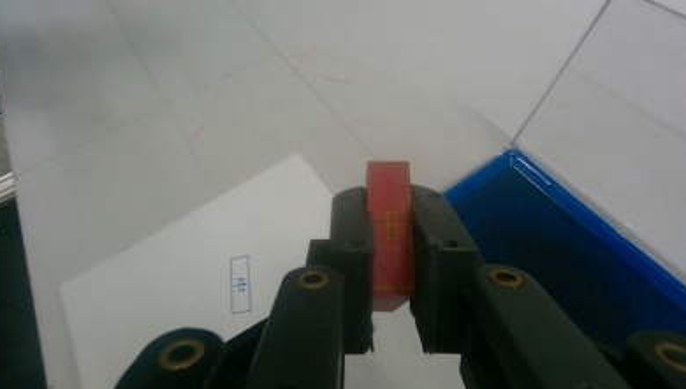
[request] What depth does the camera see the surface at (x=224, y=206) at? Roughly is fine.
[reply] 22 centimeters
[request] Need depth of the small red rectangular block at (x=389, y=224) from the camera. Roughly is fine.
[reply] 9 centimeters
[request] How far is the surface at (x=148, y=266) from where the picture was taken? Roughly is fine.
[reply] 21 centimeters
[request] For my depth test, please say which of the surface at (x=679, y=55) and the surface at (x=544, y=222) is the farther object.
[reply] The surface at (x=679, y=55)
[request] From where this photo was taken, how far away is the surface at (x=233, y=194)? Roughly is fine.
[reply] 23 centimeters
